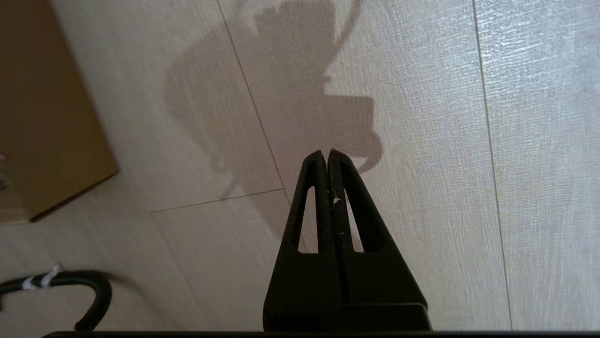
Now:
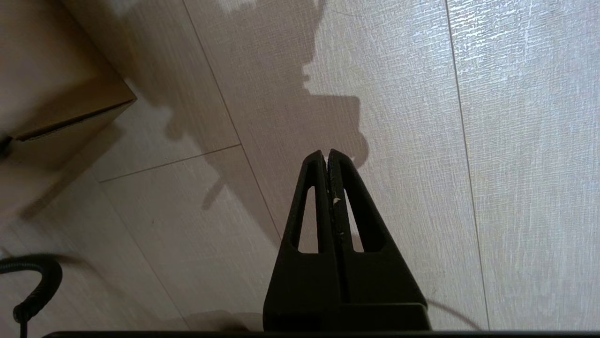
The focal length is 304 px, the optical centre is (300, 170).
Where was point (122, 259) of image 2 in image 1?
[164, 281]
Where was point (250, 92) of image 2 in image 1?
[294, 144]
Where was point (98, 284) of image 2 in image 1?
[140, 301]
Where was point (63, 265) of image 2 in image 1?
[112, 282]
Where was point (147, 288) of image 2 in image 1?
[185, 309]
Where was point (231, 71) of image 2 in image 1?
[279, 126]
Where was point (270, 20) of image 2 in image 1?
[317, 84]
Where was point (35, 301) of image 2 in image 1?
[93, 318]
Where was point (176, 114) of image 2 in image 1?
[225, 159]
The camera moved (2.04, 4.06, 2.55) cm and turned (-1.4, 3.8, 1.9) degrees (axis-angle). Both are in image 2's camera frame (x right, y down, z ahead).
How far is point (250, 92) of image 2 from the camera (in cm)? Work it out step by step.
In image 1: (294, 144)
Lens distortion: small
With the camera's turn undone = (294, 144) rotated by (1.4, -3.8, -1.9) degrees = (273, 137)
Parallax in y = 137 - 92 = 45 px
Pixels from centre = 137 - 170 = -33 px
Depth = (focal length × move down - pixels from centre × move ahead) / parallax = (304 × 4.06 - (-33) × 2.55) / 45 = (1234.24 - (-84.15)) / 45 = 1318.39 / 45 = 29.3 cm
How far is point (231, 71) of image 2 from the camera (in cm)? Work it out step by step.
In image 1: (279, 126)
Lens distortion: small
With the camera's turn undone = (279, 126) rotated by (1.4, -3.8, -1.9) degrees = (257, 119)
Parallax in y = 119 - 71 = 48 px
Pixels from centre = 119 - 170 = -51 px
Depth = (focal length × move down - pixels from centre × move ahead) / parallax = (304 × 4.06 - (-51) × 2.55) / 48 = (1234.24 - (-130.05)) / 48 = 1364.29 / 48 = 28.4 cm
